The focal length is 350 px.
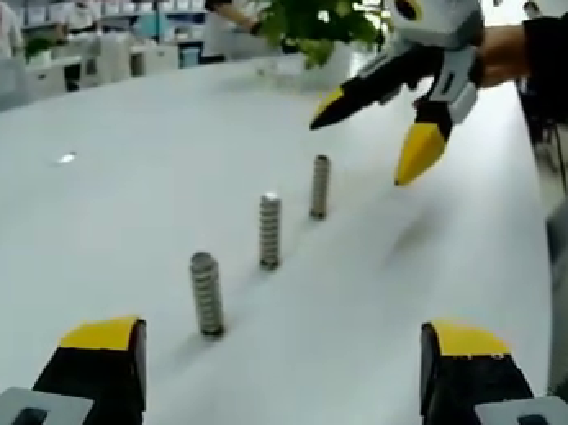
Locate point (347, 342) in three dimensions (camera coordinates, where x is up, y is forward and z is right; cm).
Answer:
(-7.9, 19.6, 3.7)

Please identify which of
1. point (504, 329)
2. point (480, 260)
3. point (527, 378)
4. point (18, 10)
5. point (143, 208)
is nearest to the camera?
point (527, 378)

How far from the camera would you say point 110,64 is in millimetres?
2509

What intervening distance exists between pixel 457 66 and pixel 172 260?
27.5 cm

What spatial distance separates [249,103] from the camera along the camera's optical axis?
28.63 inches

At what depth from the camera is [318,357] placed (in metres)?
0.19

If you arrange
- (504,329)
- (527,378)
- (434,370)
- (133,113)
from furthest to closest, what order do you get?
(133,113) > (504,329) > (527,378) > (434,370)

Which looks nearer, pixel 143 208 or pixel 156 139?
pixel 143 208

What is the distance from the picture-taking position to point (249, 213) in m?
0.33

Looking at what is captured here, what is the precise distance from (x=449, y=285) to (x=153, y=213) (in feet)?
0.88

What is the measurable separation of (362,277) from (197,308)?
120mm

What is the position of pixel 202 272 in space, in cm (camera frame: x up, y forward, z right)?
(-3.2, 17.8, -4.3)

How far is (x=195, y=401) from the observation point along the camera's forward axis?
15.8 centimetres

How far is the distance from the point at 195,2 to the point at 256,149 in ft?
16.14

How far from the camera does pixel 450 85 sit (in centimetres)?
23.1

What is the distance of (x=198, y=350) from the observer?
0.19 m

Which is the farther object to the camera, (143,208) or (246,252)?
(143,208)

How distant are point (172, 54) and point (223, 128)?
2982 mm

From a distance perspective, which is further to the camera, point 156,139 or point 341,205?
point 156,139

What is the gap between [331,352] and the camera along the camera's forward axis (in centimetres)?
19.0

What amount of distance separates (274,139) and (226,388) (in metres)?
0.40

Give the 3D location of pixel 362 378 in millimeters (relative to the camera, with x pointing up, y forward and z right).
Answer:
(-93, 173, 42)

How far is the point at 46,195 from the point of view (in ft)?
1.12
